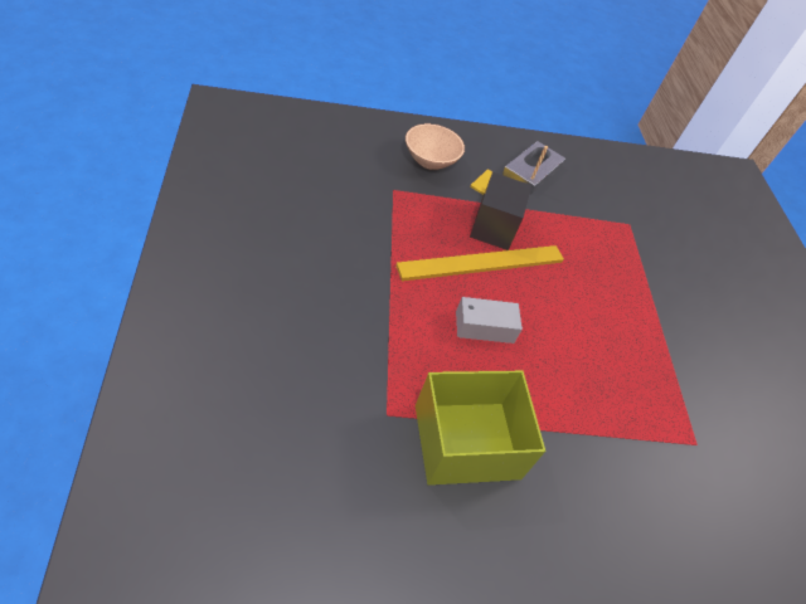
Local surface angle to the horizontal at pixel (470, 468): 90°
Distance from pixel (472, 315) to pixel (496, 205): 155 millimetres
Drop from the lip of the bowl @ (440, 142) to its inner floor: 31 millimetres
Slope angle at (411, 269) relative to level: 1°
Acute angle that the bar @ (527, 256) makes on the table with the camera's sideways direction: 17°
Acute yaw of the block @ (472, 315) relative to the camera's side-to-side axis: 0°
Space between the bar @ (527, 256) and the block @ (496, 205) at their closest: 5 millimetres
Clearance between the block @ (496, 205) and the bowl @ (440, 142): 61 millimetres
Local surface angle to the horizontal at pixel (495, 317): 0°
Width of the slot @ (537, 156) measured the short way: 25 millimetres
